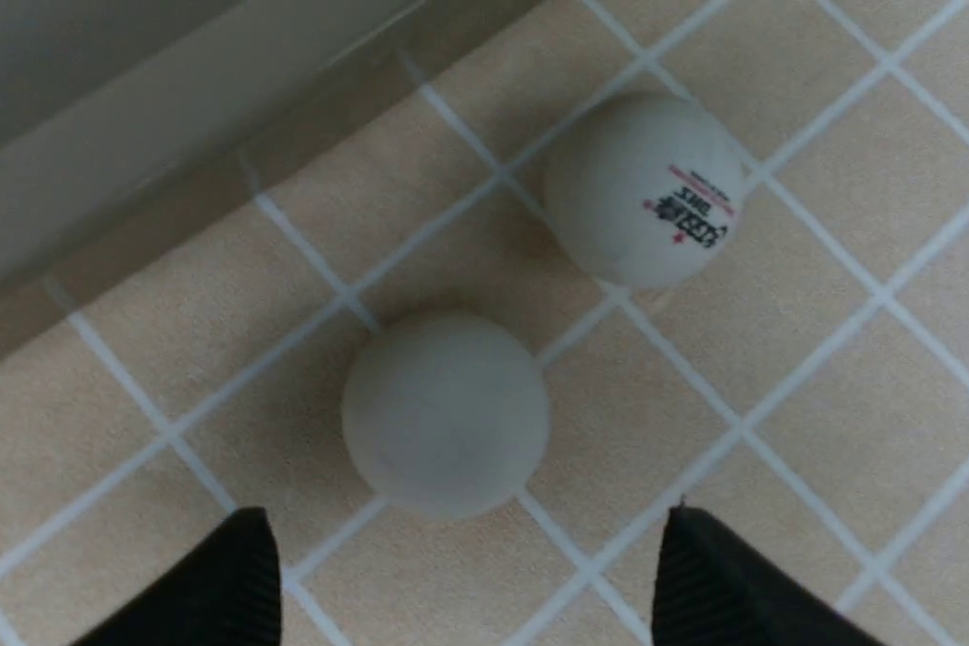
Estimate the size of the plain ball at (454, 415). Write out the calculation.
Actual size ≈ 4.0 cm
Edge pixels: (342, 415), (549, 415)
Apparent size = 549 − 342 = 207 px
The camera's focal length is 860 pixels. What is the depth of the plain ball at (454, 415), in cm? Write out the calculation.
Distance from the camera = focal length × actual size ÷ apparent size = 860 × 4.0 ÷ 207 = 16.6 cm
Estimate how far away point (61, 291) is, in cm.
16.1
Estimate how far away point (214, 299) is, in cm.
19.3
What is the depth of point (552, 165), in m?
0.193
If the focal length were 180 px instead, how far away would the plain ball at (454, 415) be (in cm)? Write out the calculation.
Distance from the camera = focal length × actual size ÷ apparent size = 180 × 4.0 ÷ 207 = 3.5 cm
